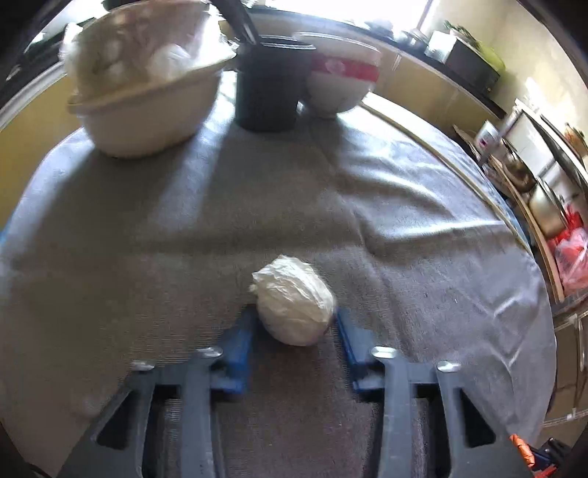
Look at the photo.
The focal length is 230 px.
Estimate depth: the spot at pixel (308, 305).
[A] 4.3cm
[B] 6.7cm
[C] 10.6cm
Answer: [C] 10.6cm
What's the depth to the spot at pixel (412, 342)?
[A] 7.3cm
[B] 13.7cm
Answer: [B] 13.7cm
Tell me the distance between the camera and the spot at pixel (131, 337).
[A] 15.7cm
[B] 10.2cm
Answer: [B] 10.2cm
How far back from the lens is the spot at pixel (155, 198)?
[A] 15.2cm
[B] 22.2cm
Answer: [A] 15.2cm
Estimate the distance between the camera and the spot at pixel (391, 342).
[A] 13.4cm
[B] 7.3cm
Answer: [A] 13.4cm
